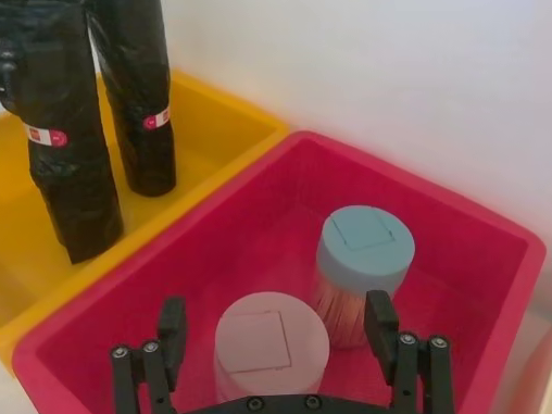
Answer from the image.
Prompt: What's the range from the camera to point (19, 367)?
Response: 176 millimetres

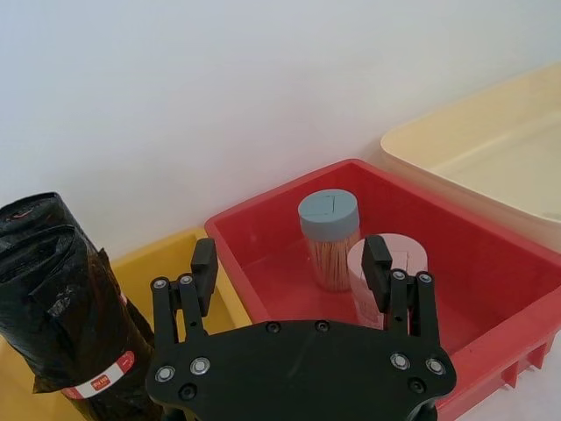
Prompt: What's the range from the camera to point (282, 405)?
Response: 90 millimetres

